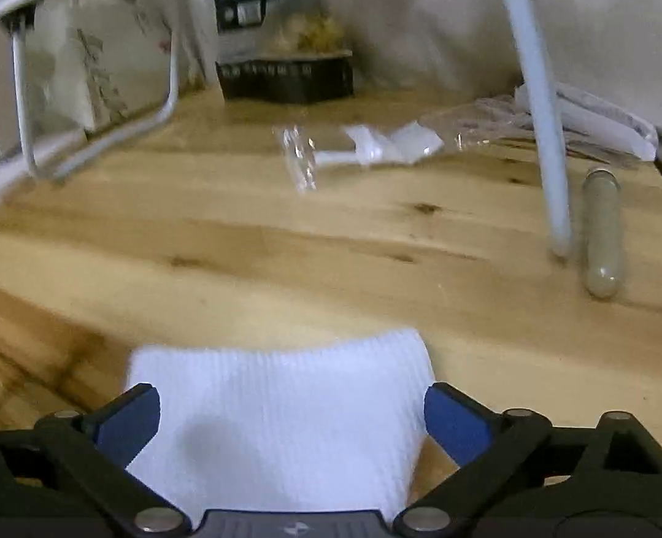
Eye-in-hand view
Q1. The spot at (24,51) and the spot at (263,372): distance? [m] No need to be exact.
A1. 0.37 m.

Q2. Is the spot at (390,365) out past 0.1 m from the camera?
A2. Yes.

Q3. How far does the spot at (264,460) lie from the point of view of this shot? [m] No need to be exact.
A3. 0.16 m.

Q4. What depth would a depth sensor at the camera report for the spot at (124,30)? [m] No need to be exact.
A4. 0.60 m.

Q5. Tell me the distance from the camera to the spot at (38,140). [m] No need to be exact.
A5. 0.52 m.

